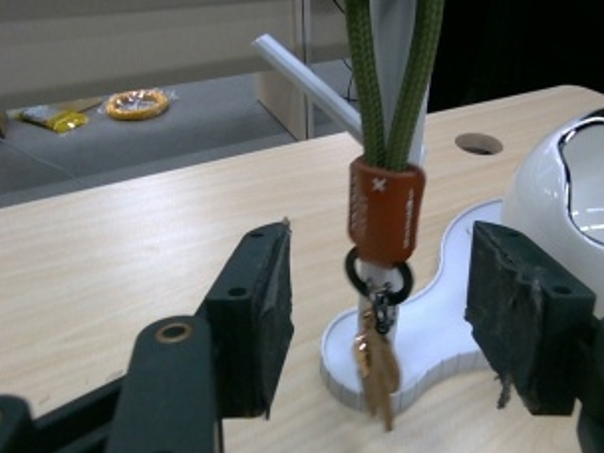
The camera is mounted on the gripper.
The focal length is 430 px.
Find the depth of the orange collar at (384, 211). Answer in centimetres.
12.8 centimetres.
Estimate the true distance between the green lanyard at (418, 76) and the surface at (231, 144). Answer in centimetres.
172.6 centimetres.
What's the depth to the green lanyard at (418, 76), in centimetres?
11.6 centimetres.
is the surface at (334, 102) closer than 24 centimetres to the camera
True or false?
True.
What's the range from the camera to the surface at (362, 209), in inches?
5.2 inches.
